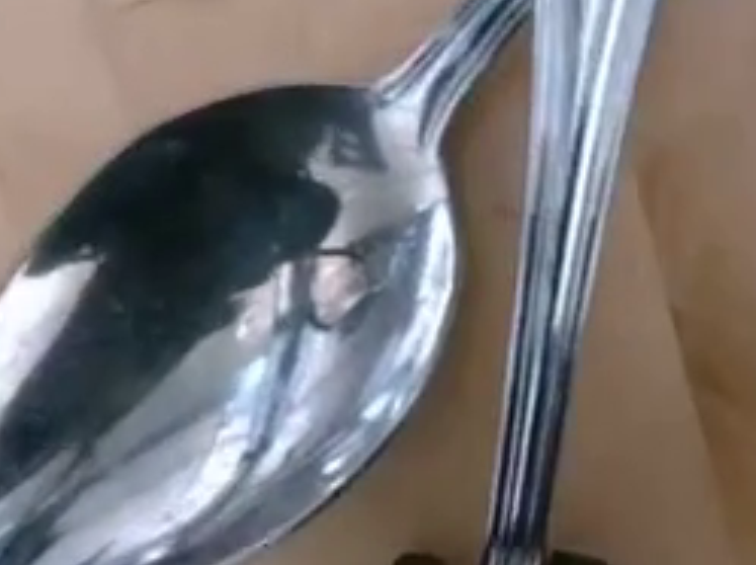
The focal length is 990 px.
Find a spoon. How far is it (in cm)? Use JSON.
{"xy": [201, 362], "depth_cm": 8.6}
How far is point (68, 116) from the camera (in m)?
0.095
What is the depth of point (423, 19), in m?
0.085
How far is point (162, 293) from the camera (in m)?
0.086
